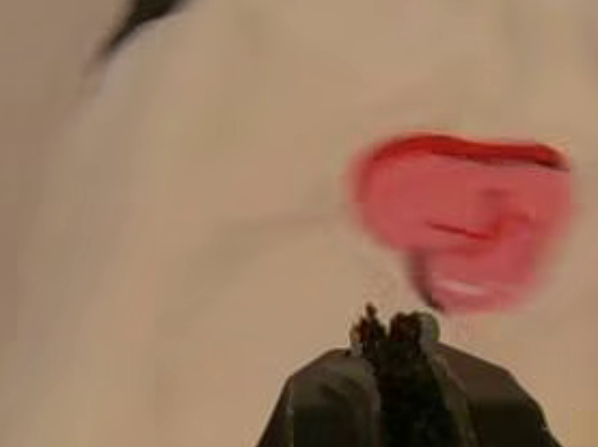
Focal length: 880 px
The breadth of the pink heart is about 2.5 inches.
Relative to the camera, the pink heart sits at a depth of 10.6 inches.
